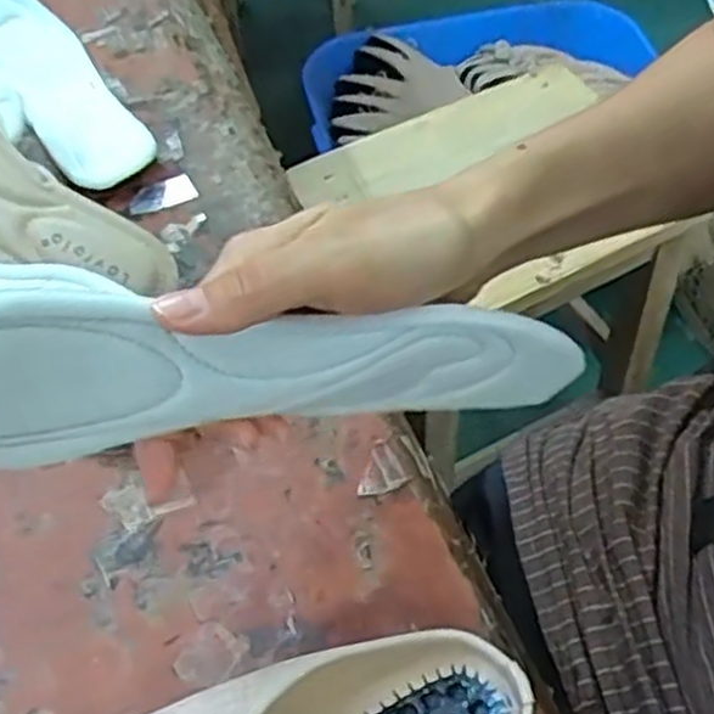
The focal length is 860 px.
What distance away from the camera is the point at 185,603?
364mm

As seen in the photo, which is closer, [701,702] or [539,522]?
[701,702]

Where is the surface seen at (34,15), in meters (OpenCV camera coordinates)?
(-0.219, -0.232, 0.613)

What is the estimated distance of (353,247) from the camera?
0.868ft

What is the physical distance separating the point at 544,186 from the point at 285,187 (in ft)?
0.79

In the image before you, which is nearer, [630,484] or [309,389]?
[309,389]

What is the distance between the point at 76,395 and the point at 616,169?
212 millimetres

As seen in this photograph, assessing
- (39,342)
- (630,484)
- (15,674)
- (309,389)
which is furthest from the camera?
(630,484)

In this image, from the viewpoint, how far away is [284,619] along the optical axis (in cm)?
35.8

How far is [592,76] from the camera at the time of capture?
4.527ft

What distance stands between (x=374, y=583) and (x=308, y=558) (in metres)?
0.03

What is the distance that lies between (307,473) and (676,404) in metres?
0.20

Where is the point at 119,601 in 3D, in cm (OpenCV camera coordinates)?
(-10.2, 10.5, 36.6)

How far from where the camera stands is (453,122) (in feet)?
2.78

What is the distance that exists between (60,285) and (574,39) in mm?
1450

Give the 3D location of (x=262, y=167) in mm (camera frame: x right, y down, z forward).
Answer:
(-56, -113, 527)

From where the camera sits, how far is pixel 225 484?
399 millimetres

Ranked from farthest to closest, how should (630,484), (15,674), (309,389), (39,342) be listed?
(630,484)
(15,674)
(309,389)
(39,342)

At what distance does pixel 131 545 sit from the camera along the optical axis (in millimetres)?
382

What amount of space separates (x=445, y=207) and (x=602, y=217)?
8.3cm

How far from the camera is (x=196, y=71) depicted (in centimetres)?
57.6

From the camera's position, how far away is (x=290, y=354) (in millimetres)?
295

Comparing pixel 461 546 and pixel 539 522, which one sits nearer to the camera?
pixel 461 546
